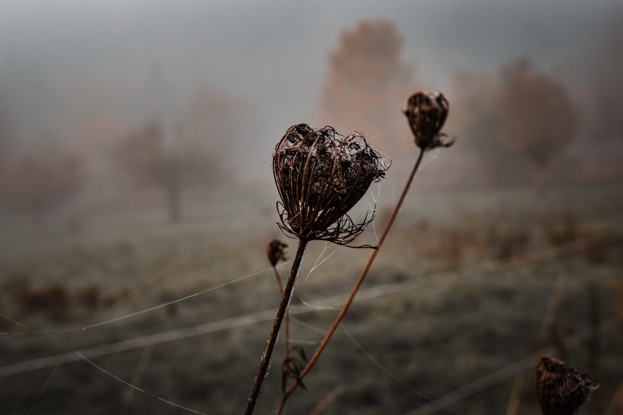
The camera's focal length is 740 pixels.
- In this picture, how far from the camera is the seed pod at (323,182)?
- ~30.0cm
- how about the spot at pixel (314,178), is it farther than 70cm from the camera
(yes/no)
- no
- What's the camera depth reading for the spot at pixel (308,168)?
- ~30.1cm
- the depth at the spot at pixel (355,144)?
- ~30.7cm
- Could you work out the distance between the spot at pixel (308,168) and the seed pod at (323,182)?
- ~0.8cm
